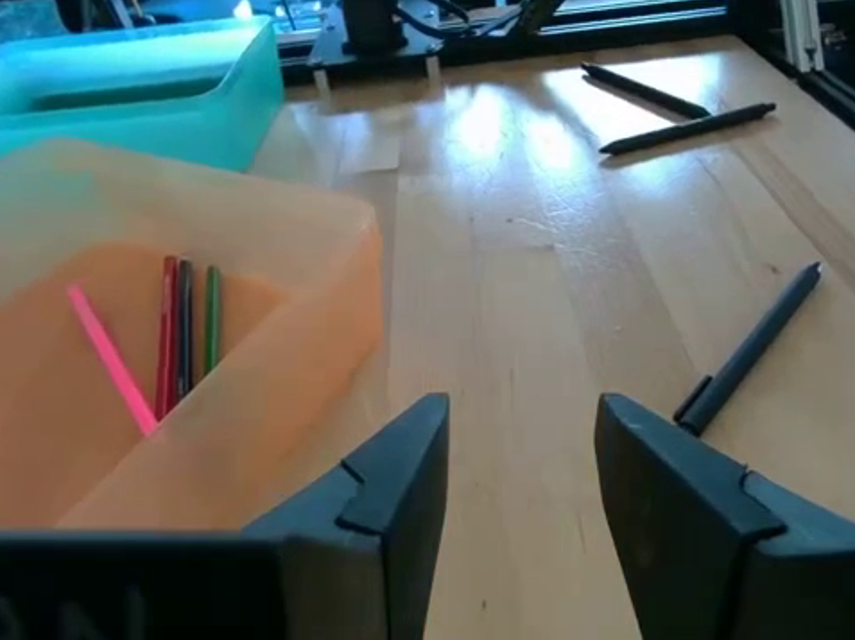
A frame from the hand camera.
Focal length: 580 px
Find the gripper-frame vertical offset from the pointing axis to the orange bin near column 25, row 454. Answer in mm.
down by 90 mm
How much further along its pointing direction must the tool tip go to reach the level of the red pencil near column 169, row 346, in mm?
181 mm
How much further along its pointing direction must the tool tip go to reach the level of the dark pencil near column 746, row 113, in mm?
353 mm
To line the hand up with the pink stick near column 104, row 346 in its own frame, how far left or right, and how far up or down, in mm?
left by 209 mm, then down by 61 mm
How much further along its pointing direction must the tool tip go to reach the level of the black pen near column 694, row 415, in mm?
118 mm
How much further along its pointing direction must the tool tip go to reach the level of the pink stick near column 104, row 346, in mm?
188 mm
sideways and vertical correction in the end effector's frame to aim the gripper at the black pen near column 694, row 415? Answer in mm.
right by 81 mm, then down by 62 mm
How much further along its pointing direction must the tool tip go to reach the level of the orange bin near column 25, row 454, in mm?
129 mm
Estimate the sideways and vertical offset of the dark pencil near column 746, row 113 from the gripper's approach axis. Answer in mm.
right by 187 mm, then up by 56 mm
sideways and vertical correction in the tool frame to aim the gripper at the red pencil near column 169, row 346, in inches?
left by 6.7 in, then down by 2.3 in
